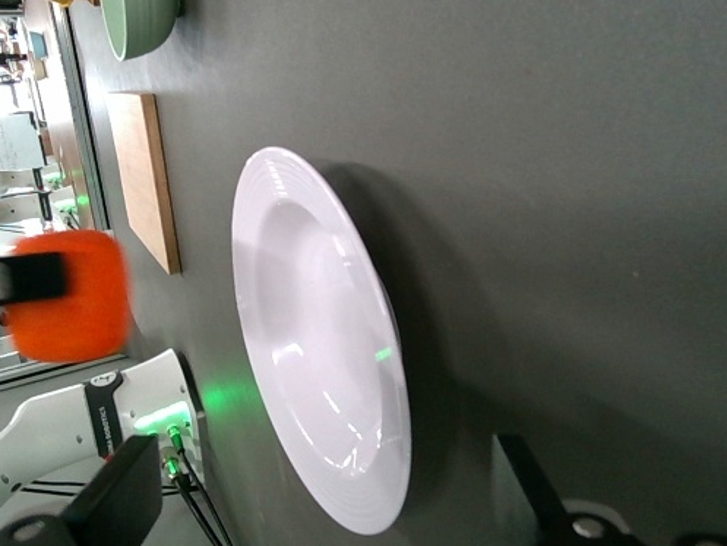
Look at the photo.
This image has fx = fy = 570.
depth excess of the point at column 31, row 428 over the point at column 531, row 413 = 55.6cm.
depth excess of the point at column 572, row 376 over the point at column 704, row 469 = 3.6cm.
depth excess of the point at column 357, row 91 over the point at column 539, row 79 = 9.6cm.
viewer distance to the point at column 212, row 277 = 61.4cm.
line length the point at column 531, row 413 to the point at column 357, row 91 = 17.0cm.
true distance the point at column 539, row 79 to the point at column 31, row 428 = 83.5cm.
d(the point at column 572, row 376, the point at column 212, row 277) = 47.9cm.
